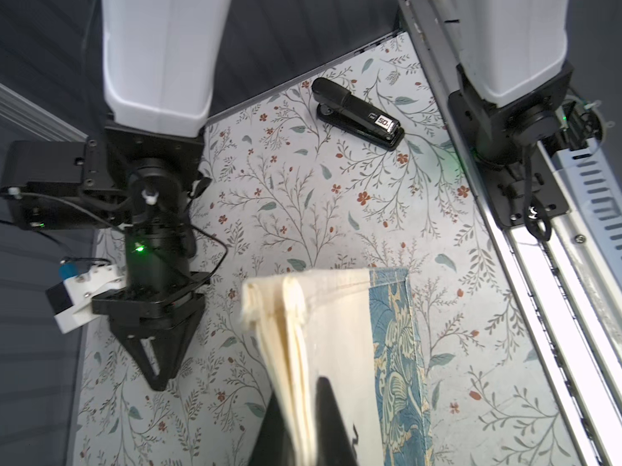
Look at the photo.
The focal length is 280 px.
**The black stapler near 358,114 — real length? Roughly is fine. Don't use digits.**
fifteen centimetres

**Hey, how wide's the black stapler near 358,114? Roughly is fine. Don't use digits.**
six centimetres

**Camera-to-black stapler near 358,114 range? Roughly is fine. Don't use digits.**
forty-one centimetres

